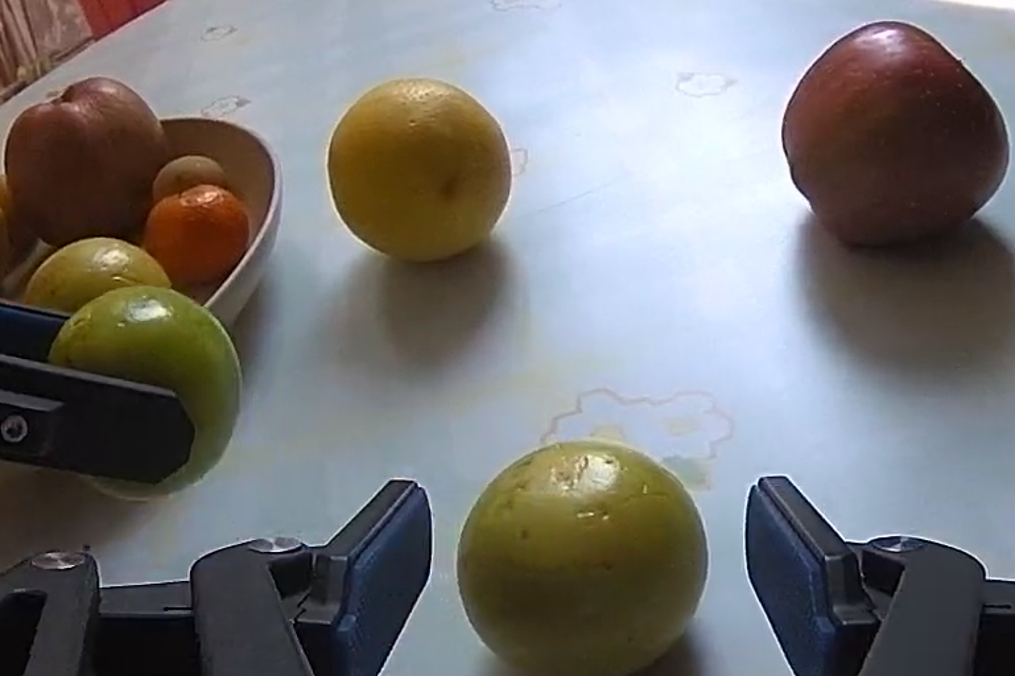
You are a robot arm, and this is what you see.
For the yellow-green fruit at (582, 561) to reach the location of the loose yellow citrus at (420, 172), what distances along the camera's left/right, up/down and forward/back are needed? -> 47 millimeters to the left, 77 millimeters up, 115 millimeters forward
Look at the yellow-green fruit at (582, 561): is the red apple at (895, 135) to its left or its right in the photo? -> right
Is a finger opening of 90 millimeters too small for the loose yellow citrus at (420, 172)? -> no
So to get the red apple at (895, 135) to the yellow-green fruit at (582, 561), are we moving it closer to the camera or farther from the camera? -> closer
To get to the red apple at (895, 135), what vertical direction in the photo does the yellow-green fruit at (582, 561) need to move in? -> up
